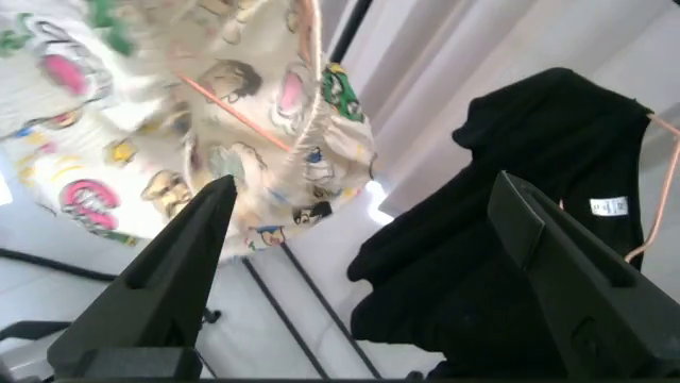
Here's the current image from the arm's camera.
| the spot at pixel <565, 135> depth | 45 centimeters |
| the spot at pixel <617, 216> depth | 36 centimeters |
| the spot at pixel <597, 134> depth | 41 centimeters |
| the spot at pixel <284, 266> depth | 116 centimeters |
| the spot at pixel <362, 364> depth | 109 centimeters |
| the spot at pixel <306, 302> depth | 113 centimeters |
